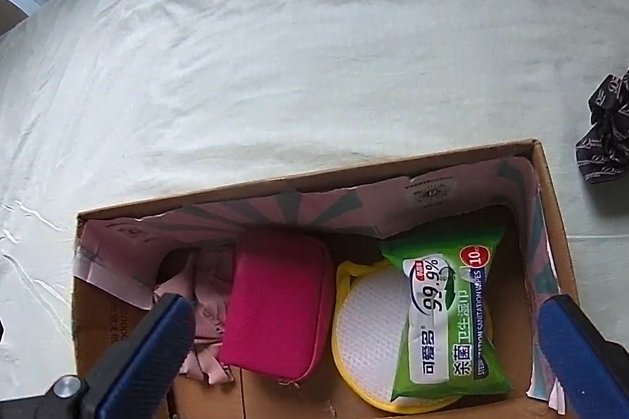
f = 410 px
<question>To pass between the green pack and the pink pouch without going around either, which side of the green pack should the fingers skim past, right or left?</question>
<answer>left</answer>
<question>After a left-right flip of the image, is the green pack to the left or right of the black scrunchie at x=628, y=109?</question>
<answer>right</answer>
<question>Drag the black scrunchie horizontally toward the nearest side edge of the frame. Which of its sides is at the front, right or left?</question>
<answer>right</answer>
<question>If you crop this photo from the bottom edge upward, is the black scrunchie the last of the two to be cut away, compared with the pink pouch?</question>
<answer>yes</answer>
